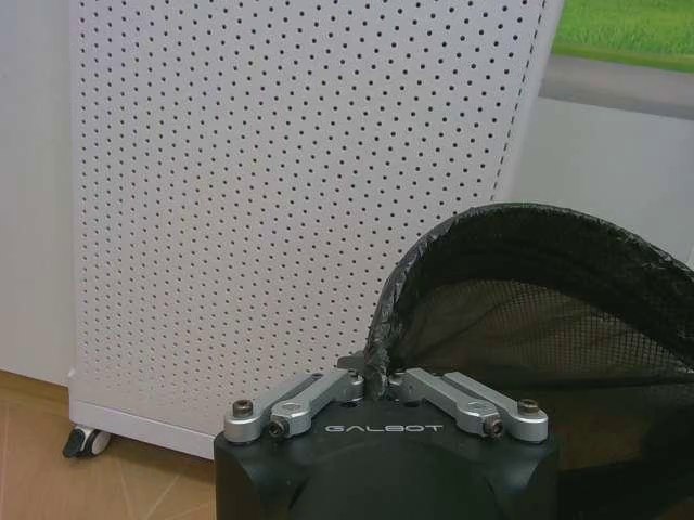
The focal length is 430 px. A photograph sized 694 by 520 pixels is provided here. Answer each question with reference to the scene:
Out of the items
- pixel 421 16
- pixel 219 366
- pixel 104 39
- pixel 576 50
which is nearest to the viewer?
pixel 421 16

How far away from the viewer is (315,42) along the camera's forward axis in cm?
45.5

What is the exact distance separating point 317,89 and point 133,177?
25.5cm

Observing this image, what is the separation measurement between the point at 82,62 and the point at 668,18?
103.3cm

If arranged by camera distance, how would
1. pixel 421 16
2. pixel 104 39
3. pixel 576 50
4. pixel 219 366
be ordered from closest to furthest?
pixel 421 16 < pixel 104 39 < pixel 219 366 < pixel 576 50

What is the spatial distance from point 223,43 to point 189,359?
403 millimetres

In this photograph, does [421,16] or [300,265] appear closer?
[421,16]

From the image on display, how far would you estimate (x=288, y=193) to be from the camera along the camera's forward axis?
19.68 inches

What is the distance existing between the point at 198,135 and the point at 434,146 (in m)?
0.273

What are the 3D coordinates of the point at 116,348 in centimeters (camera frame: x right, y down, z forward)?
(-33.4, 11.5, 60.3)

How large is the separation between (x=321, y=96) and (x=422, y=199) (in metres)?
0.159

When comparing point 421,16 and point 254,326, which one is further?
point 254,326

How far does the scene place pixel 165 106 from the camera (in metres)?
0.495

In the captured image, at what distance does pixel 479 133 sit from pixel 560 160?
1.951 feet

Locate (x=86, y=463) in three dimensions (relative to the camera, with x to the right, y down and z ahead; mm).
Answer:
(-413, 306, 659)

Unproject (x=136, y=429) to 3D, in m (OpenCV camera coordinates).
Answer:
(-0.324, 0.245, 0.640)

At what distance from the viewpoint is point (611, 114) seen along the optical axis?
2.946 feet

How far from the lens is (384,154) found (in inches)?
18.55

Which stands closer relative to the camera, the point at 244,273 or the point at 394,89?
the point at 394,89

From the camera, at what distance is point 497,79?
1.427 feet

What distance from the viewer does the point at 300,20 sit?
1.466 ft

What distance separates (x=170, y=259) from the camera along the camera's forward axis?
1.802 feet

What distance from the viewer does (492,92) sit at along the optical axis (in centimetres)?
43.9
